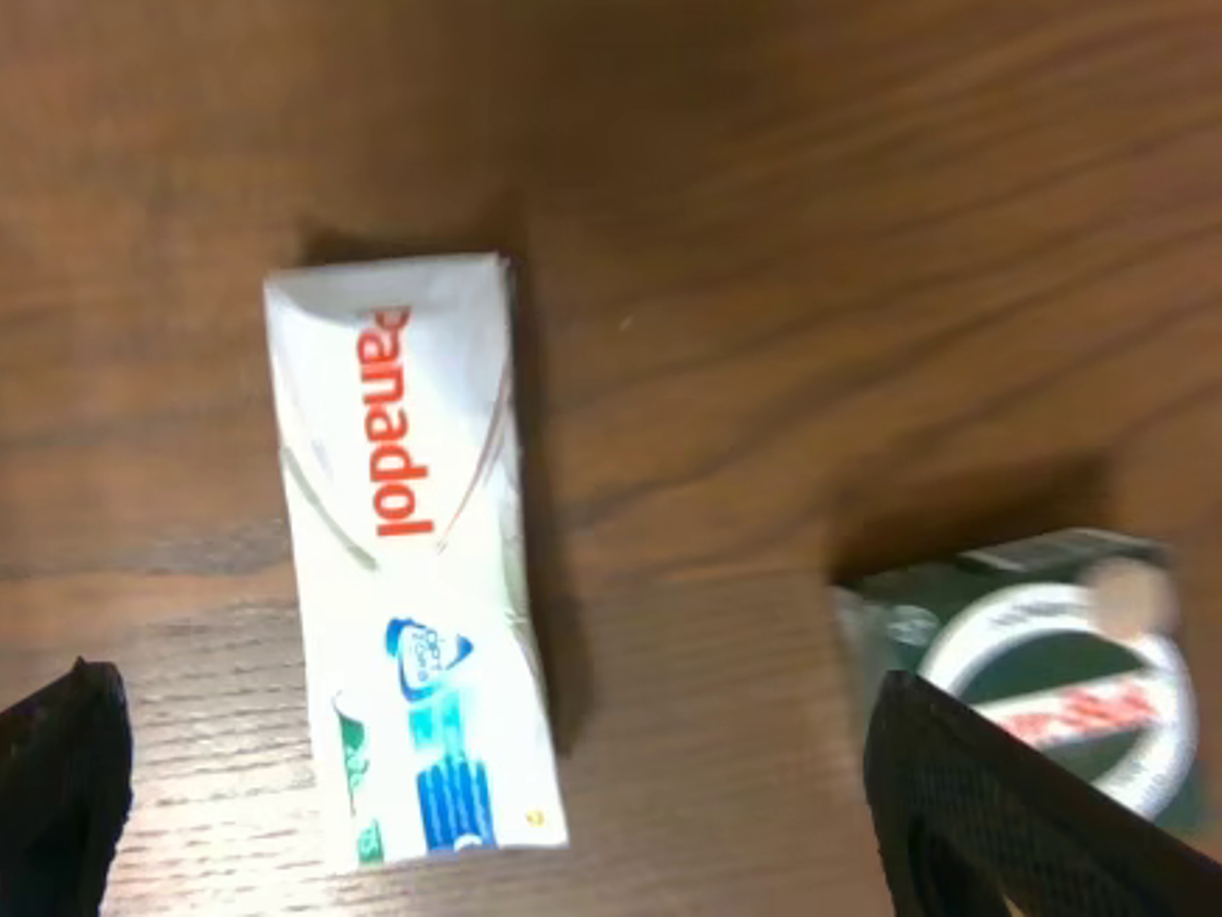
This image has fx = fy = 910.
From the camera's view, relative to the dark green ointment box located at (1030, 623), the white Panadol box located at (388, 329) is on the left.
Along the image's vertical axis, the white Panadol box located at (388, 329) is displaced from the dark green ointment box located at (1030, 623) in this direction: up.
